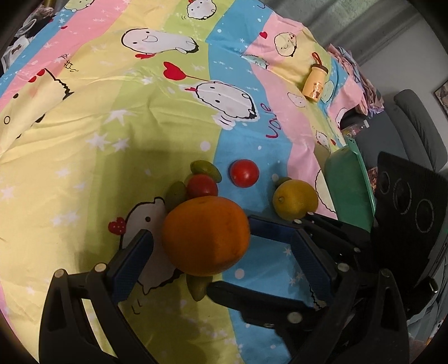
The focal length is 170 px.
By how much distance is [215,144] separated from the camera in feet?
0.59

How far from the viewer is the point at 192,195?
0.15 meters

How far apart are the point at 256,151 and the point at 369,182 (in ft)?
0.54

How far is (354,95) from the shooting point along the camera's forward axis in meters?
0.53

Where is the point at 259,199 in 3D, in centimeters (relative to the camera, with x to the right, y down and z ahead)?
(4.2, 2.0, 20.2)

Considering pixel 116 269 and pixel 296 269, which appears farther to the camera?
pixel 296 269

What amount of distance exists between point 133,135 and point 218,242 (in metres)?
0.11

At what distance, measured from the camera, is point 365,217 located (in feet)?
0.58

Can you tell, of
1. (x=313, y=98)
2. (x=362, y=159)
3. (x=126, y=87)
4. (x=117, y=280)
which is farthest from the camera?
(x=313, y=98)

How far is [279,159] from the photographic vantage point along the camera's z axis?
234mm

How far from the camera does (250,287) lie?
0.15 meters

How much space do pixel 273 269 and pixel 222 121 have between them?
0.574 ft

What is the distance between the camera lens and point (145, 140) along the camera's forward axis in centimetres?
13.6

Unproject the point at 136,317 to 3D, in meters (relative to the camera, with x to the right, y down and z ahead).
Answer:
(-0.062, 0.094, 0.081)

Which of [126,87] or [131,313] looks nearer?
[131,313]

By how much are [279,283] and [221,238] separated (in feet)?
0.41

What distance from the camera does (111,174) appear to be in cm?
10.4

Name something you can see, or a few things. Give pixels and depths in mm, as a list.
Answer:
- bowl [350,182]: 203 mm
